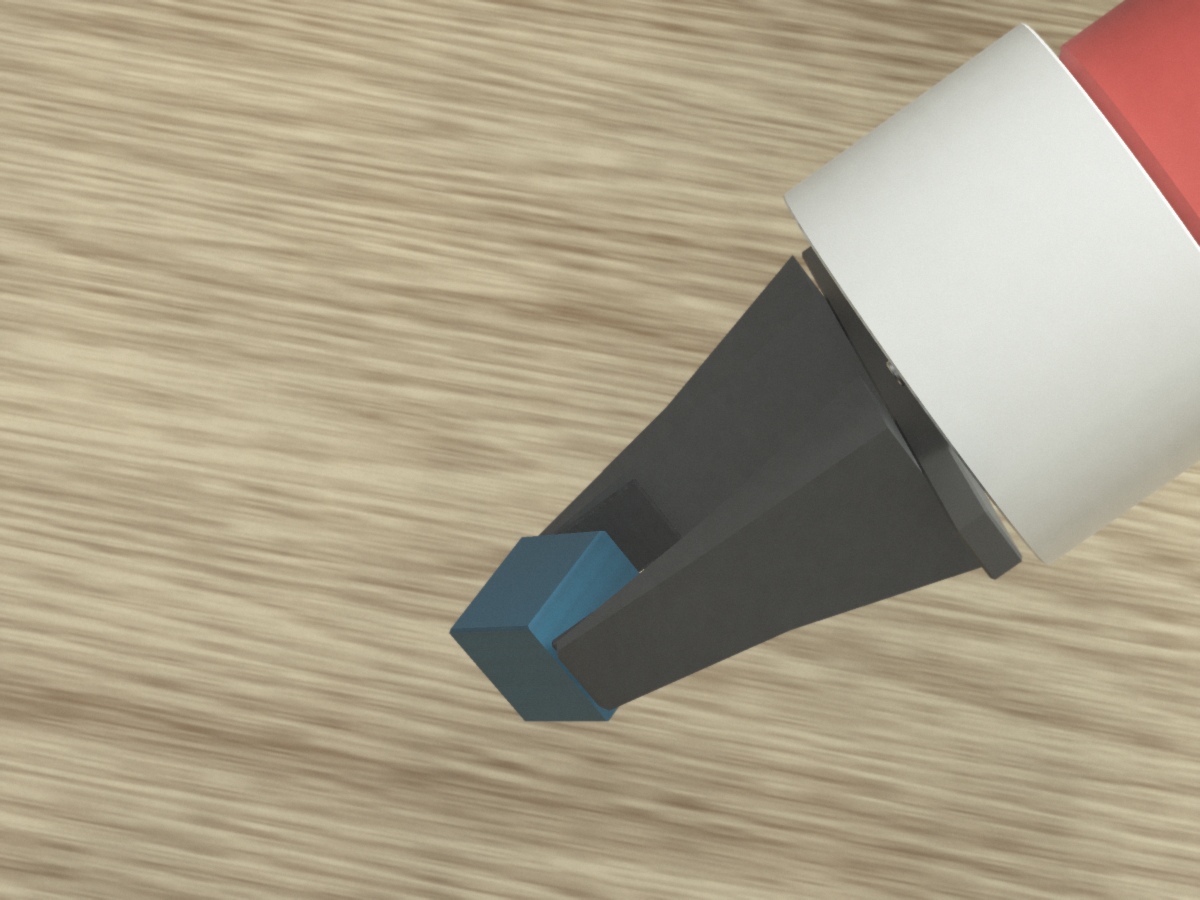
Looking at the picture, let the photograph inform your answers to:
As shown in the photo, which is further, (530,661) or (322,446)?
(322,446)

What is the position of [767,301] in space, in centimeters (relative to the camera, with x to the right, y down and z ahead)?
(3.0, -2.7, 55.0)

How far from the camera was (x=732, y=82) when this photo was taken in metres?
0.841

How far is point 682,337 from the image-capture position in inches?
31.39

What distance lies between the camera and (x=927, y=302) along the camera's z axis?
0.485m

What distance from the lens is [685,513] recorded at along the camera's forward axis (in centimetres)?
54.9

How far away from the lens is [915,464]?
0.485m

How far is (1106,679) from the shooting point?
74.9cm

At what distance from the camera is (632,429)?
78.2cm

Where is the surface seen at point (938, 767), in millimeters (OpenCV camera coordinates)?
(82, 77, 736)

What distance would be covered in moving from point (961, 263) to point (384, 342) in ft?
1.078

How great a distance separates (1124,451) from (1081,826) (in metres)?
0.253

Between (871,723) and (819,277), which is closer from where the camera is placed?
(819,277)

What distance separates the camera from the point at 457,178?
82.1 centimetres

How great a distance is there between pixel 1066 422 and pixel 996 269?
0.027 m

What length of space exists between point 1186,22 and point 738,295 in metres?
0.319

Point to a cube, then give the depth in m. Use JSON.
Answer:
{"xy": [537, 615], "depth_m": 0.516}

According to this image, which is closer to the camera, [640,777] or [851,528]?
[851,528]
